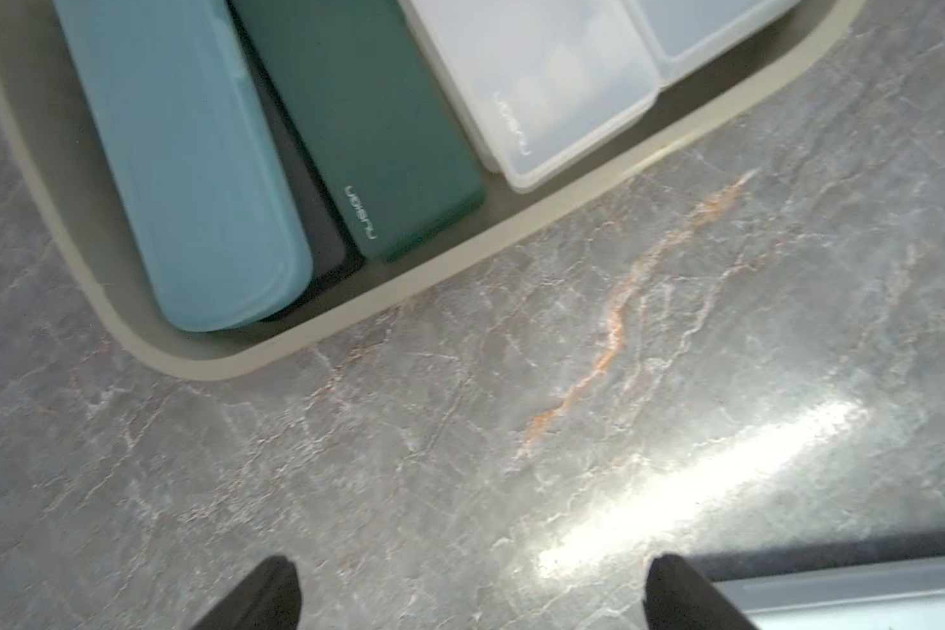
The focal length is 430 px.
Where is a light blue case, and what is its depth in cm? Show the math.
Pixel: (161, 68)
Endpoints: (105, 152), (257, 100)
Size in pixels = sqrt((257 - 105)^2 + (152 - 100)^2) = 161 px
True size: about 7.8 cm
Distance = focal length * true size / size in pixels = 430 * 7.8 / 161 = 20.8 cm
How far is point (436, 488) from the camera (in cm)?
24.6
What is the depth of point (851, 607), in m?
0.196
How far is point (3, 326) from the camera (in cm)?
27.6
